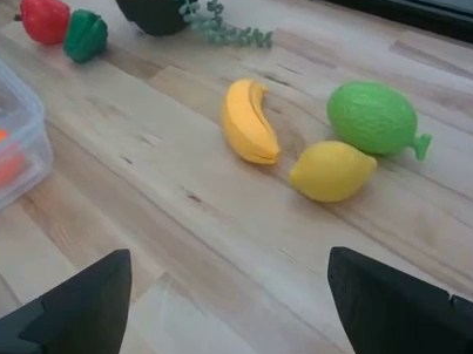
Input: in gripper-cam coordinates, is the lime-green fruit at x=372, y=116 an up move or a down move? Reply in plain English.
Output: Camera frame says up.
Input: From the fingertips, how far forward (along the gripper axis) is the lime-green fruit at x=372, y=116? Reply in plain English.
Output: It's 186 mm.
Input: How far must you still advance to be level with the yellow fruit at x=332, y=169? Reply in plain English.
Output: About 156 mm.
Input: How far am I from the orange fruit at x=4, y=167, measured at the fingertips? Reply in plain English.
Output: Around 245 mm to the orange fruit at x=4, y=167.
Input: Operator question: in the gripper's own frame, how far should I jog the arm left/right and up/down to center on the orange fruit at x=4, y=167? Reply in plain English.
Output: It's 159 mm to the left and 25 mm down.
